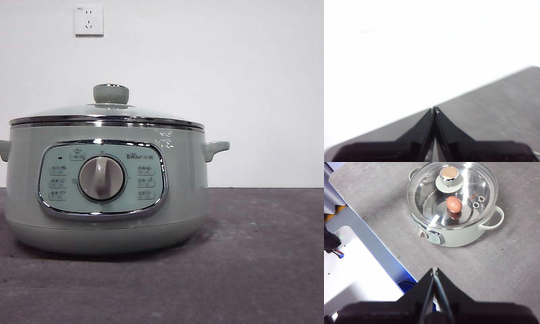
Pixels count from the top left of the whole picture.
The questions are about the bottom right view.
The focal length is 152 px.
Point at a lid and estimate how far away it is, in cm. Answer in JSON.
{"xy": [425, 192], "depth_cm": 50.3}
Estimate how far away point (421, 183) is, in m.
0.47
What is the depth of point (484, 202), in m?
0.43
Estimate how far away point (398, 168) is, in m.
0.67
